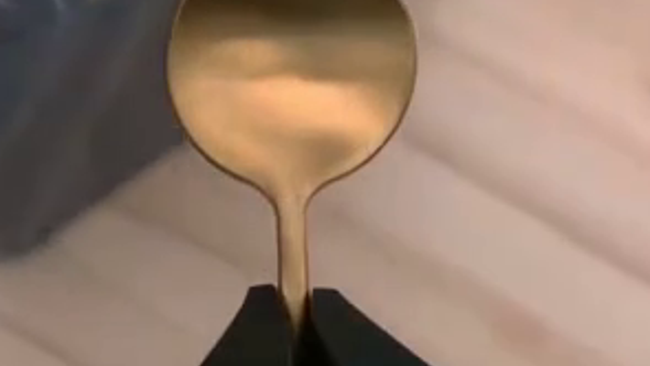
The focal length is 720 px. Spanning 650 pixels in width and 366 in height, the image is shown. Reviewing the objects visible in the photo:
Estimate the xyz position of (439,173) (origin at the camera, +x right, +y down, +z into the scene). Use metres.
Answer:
(0.030, -0.003, 0.198)

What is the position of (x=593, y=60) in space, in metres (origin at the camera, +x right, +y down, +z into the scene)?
(0.076, -0.035, 0.215)

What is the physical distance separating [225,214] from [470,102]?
0.075 meters

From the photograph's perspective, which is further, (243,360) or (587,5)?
(587,5)

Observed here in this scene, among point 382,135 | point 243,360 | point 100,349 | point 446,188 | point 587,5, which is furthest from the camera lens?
point 587,5

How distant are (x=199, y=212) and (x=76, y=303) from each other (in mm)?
39

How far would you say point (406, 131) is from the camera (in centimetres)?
20.0

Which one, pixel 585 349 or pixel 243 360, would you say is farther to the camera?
pixel 585 349

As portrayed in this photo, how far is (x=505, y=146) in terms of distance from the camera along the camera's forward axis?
20.4cm

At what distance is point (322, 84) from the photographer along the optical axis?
4.51 inches

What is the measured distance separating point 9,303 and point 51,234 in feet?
0.067

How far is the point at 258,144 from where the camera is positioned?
0.110 metres

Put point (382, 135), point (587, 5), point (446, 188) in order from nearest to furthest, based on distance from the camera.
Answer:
point (382, 135)
point (446, 188)
point (587, 5)

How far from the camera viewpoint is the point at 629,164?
20.9cm

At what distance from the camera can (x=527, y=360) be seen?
18.9cm

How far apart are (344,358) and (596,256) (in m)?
0.137

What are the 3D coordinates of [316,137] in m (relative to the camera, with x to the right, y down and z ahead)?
(-0.002, -0.007, 0.112)

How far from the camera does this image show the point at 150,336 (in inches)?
7.01

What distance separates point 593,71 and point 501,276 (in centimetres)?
6.7

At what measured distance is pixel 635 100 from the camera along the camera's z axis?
0.213 metres

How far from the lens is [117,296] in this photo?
0.179 metres

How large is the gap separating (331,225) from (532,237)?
0.054m

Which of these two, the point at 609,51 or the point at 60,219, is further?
the point at 609,51
